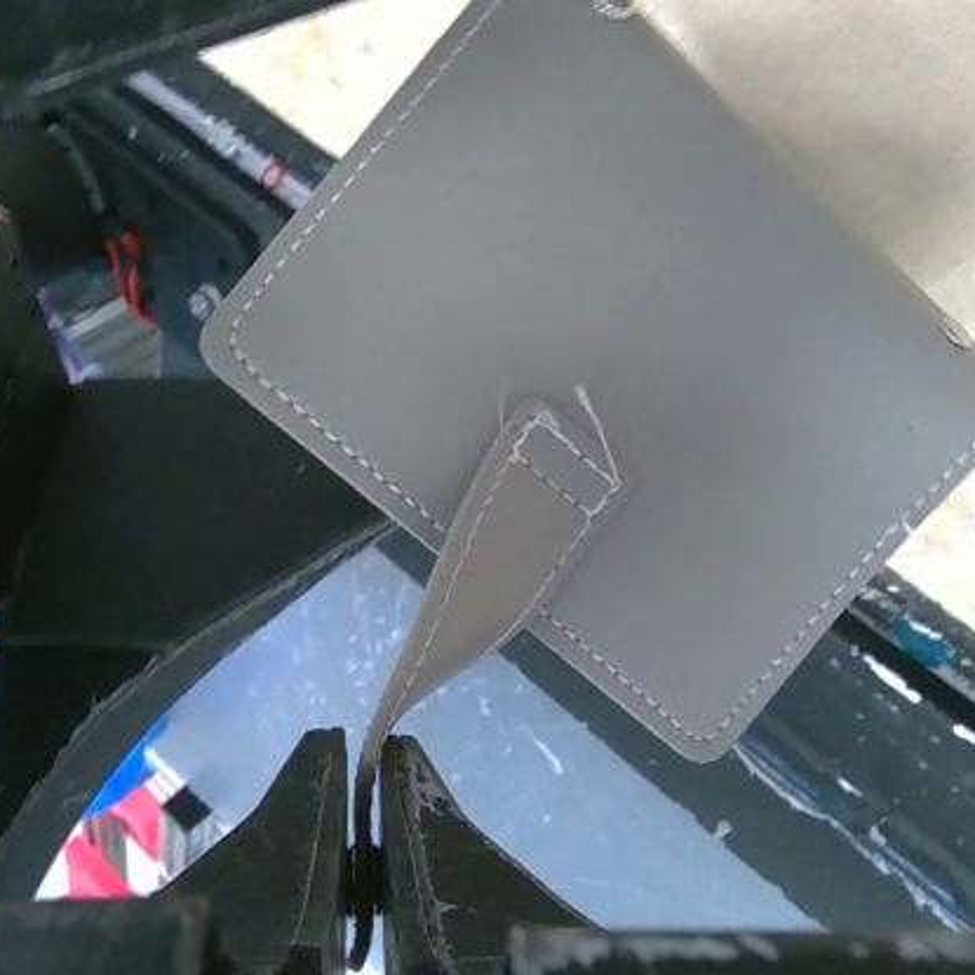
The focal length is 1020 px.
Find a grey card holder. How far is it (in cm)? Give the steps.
Location: (560, 240)
Edges: (362, 139), (878, 566)
Span in the image = √((878 - 362)² + (566 - 139)²) = 670 px
Physical span ≈ 9.9 cm
Distance from the camera = focal length × physical span / span in the image = 1020 × 9.9 / 670 = 15.1 cm
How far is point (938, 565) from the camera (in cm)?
26.2
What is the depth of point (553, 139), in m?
0.14
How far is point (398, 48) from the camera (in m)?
0.28
